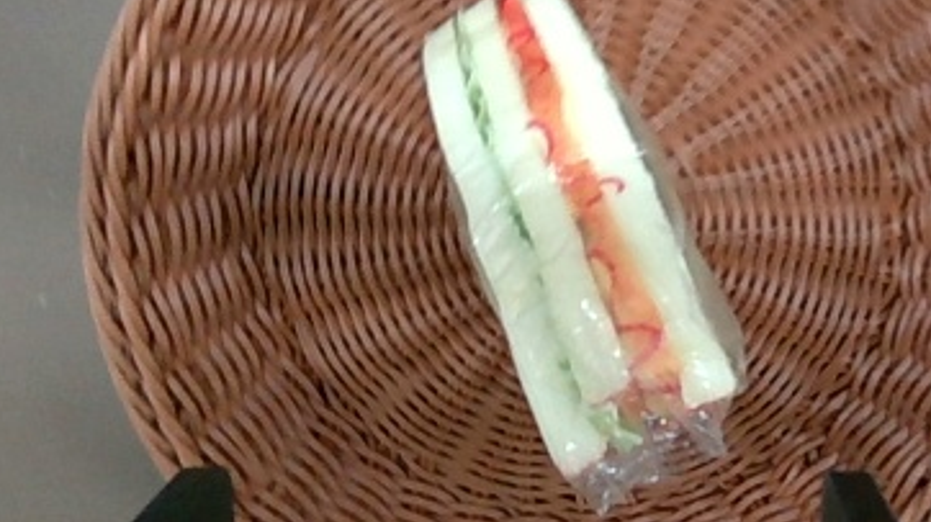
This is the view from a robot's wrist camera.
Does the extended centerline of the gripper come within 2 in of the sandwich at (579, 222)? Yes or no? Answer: Yes
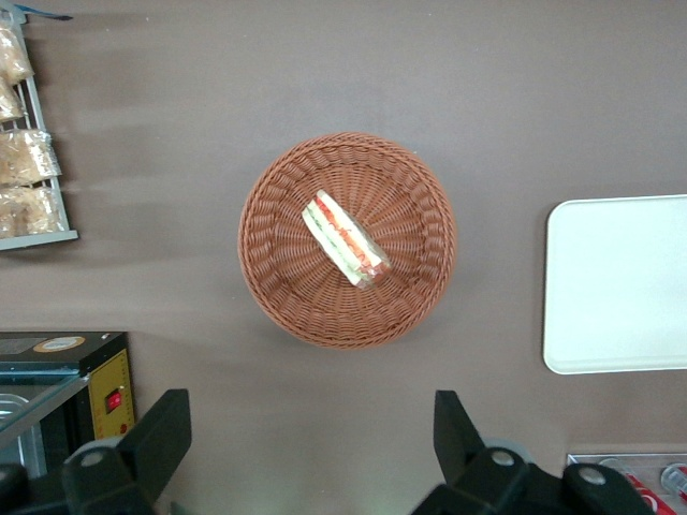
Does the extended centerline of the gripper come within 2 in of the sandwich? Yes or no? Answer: Yes
